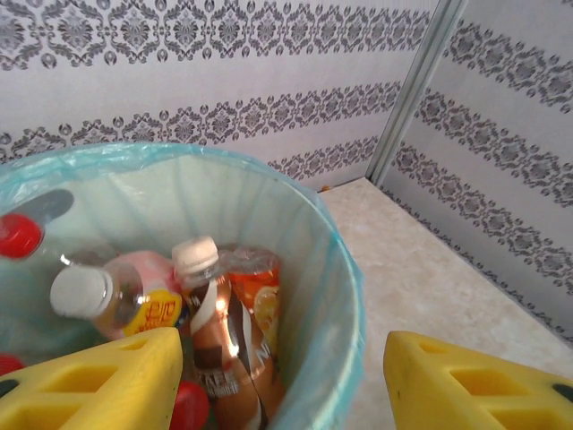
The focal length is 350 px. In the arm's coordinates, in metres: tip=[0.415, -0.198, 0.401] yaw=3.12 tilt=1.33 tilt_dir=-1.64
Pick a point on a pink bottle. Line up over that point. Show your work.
Pink bottle: at (135, 300)
Spot straight below the gripper: below the image
Gap right in the image ≈ -0.075 m
Gap up in the image ≈ 0.093 m
Image right, in the arm's axes = (cos(yaw), sin(yaw)) = (cos(3.12), sin(3.12)) = (-1.000, 0.022)
Image up, in the arm's axes = (-sin(yaw), cos(yaw)) = (-0.022, -1.000)
Move = gap right × image right + gap up × image up = -0.075 × (-1.000, 0.022) + 0.093 × (-0.022, -1.000) = (0.073, -0.095) m
New position = tip + move = (0.415, -0.198) + (0.073, -0.095) = (0.488, -0.293) m
Distance to move = √(0.073² + (-0.095)²) = 0.120 m
Lined up before moving (within 0.02 m)? 0.120 ≥ 0.02, so no
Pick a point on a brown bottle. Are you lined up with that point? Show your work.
Brown bottle: at (216, 313)
Spot straight below the gripper: below the image
Gap right in the image ≈ -0.020 m
Gap up in the image ≈ 0.098 m
Image right, in the arm's axes = (cos(yaw), sin(yaw)) = (cos(3.12), sin(3.12)) = (-1.000, 0.022)
Image up, in the arm's axes = (-sin(yaw), cos(yaw)) = (-0.022, -1.000)
Move = gap right × image right + gap up × image up = -0.020 × (-1.000, 0.022) + 0.098 × (-0.022, -1.000) = (0.018, -0.098) m
New position = tip + move = (0.415, -0.198) + (0.018, -0.098) = (0.433, -0.296) m
Distance to move = √(0.018² + (-0.098)²) = 0.100 m
Lined up (within 0.02 m)? 0.100 ≥ 0.02, so no
